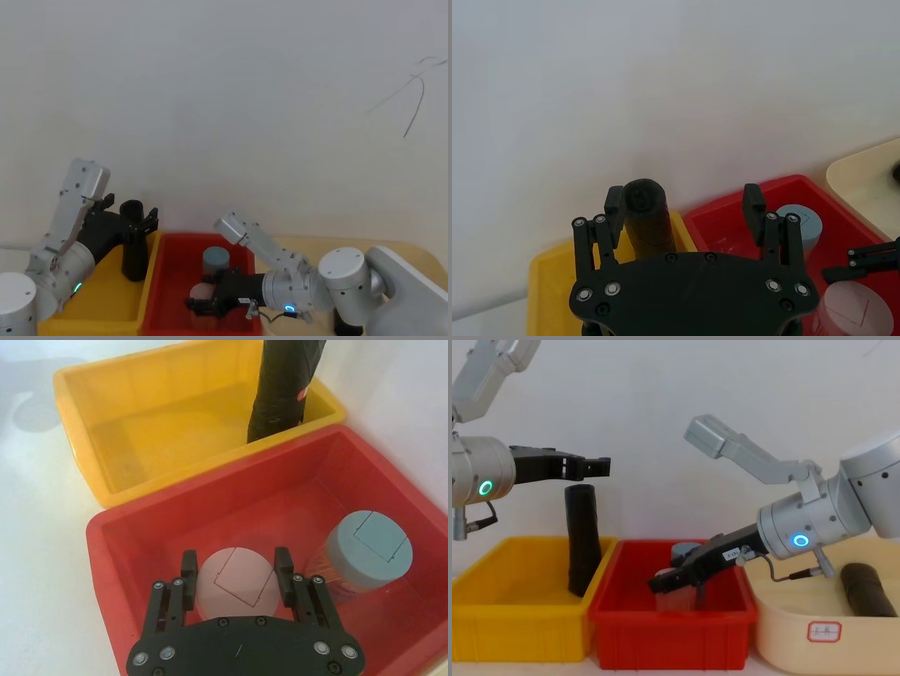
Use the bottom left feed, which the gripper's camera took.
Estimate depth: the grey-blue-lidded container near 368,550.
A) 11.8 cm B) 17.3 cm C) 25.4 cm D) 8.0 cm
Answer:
B
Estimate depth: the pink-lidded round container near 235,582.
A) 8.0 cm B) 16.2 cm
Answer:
B
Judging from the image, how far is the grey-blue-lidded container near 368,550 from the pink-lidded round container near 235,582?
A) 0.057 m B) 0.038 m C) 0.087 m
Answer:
C
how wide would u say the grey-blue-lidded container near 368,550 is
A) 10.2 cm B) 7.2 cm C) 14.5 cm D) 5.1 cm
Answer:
D
